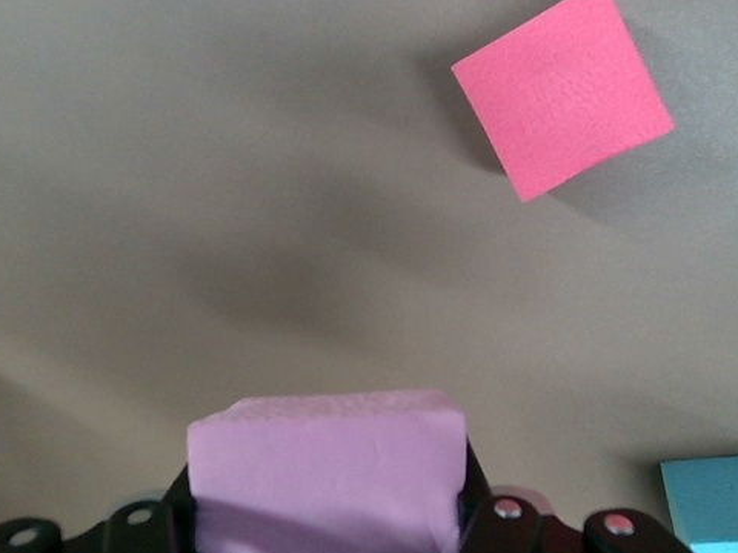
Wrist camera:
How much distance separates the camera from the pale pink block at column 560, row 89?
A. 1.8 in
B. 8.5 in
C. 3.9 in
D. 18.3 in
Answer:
B
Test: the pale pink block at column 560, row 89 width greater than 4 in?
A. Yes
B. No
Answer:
B
